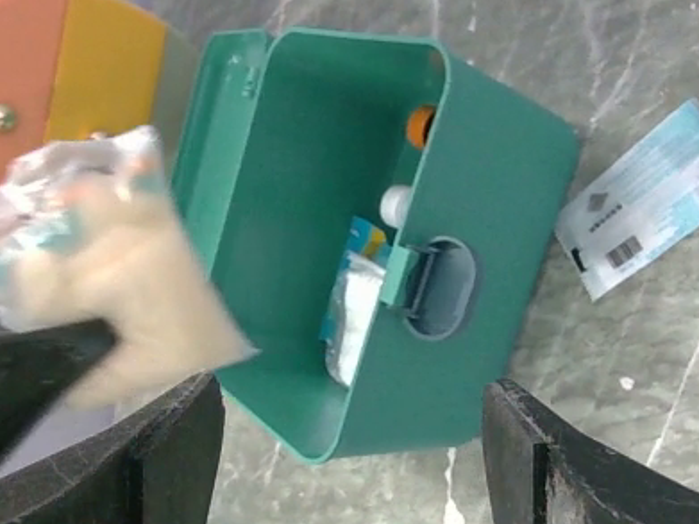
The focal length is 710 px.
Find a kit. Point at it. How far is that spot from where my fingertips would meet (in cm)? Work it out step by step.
Where the fingertips would meet: at (363, 385), depth ≈ 14.9 cm
Kit: at (508, 170), depth ≈ 35.9 cm
Ahead = object depth − fingertip depth = 35.9 − 14.9 = 21.0 cm
Right of the fingertips ≈ 7.0 cm
Down from the fingertips ≈ -8.6 cm
Distance = √(ahead² + right² + down²) = √(21.0² + 7.0² + (-8.6)²) = 23.7 cm
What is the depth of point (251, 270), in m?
0.461
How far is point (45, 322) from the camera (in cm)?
26.3
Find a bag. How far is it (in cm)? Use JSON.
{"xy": [99, 265], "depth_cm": 26.2}
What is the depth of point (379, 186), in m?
0.504
